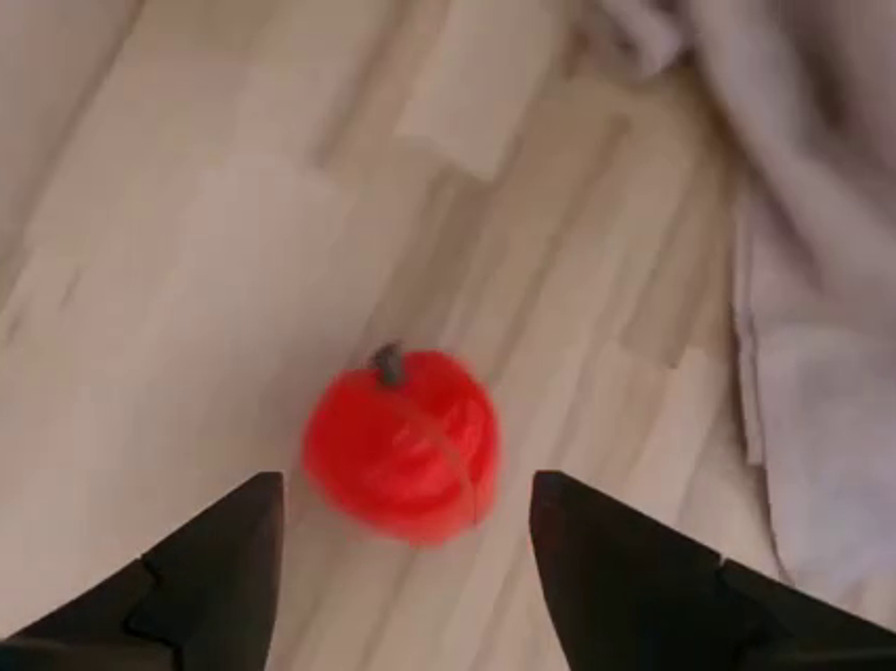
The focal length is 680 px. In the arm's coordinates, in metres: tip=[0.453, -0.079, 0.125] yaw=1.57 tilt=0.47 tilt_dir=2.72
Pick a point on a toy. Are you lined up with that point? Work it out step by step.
Toy: pixel (401, 445)
Spot straight below the gripper: (327, 468)
Offset right in the image ≈ 0.019 m
Offset up in the image ≈ 0.007 m
Image right, in the arm's axes = (cos(yaw), sin(yaw)) = (cos(1.57), sin(1.57)) = (0.001, 1.000)
Image up, in the arm's axes = (-sin(yaw), cos(yaw)) = (-1.000, 0.001)
Move = offset right × image right + offset up × image up = 0.019 × (0.001, 1.000) + 0.007 × (-1.000, 0.001) = (-0.007, 0.019) m
Goal = tip + move = (0.453, -0.079) + (-0.007, 0.019) = (0.446, -0.060) m
Distance to move = √((-0.007)² + 0.019²) = 0.02025 m
Lined up (within 0.02 m)? 0.02025 ≥ 0.02, so no
